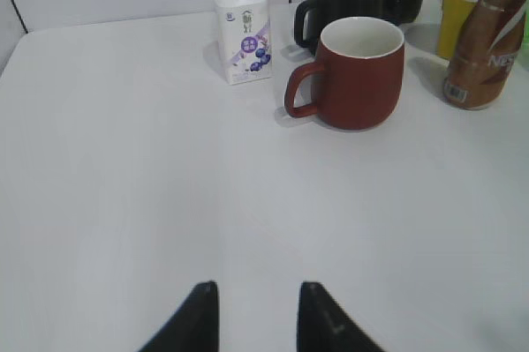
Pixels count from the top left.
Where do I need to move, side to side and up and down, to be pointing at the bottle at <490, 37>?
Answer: The move is 21.9 cm right and 6.8 cm up.
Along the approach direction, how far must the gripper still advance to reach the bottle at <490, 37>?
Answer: 33.1 cm in the pointing direction.
